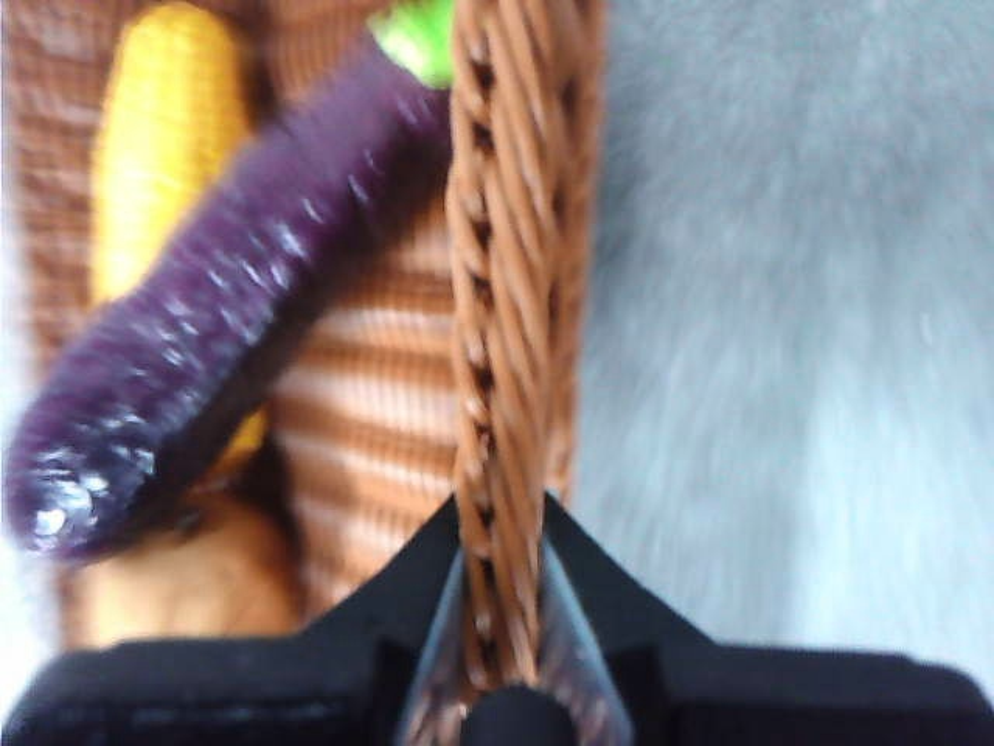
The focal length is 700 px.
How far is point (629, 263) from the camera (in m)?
0.180
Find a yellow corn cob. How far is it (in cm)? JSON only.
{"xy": [177, 117], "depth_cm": 19.0}
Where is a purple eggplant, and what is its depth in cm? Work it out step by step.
Pixel: (140, 404)
Endpoints: (25, 544), (410, 75)
Span in pixels = √((410 − 25)² + (544 − 75)²) = 607 px
Real span ≈ 13.2 cm
Depth = focal length × real span / span in pixels = 700 × 13.2 / 607 = 15.2 cm
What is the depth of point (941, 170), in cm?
14.4
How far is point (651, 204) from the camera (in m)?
0.175
